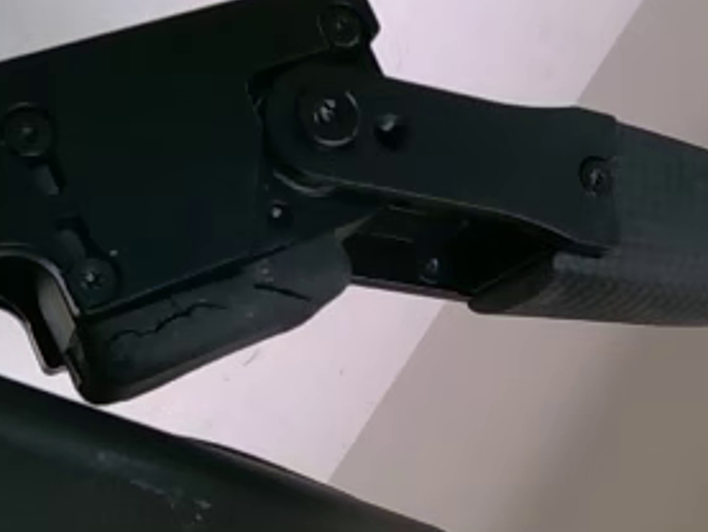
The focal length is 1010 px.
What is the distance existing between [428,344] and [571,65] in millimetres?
242

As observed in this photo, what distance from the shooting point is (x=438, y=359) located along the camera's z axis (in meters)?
0.801

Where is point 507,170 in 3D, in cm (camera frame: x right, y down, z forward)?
(1.4, -0.9, 9.1)

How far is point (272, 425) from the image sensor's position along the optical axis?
0.606 meters

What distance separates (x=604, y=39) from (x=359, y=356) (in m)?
0.336

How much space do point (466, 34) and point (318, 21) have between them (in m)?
0.487

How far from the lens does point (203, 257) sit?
0.081 metres

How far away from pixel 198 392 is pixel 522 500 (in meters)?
0.453

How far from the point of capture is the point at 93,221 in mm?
78

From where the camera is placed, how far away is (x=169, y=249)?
80mm

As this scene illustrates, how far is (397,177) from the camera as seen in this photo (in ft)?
0.286

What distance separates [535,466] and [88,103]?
0.825 m

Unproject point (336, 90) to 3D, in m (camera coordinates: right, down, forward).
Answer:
(-0.001, -0.015, 0.086)

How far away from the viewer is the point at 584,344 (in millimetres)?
864

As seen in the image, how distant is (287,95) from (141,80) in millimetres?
12

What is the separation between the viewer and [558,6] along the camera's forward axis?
67.3 centimetres

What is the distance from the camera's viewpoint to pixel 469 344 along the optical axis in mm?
812

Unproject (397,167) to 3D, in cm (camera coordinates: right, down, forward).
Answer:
(0.4, -0.9, 8.7)
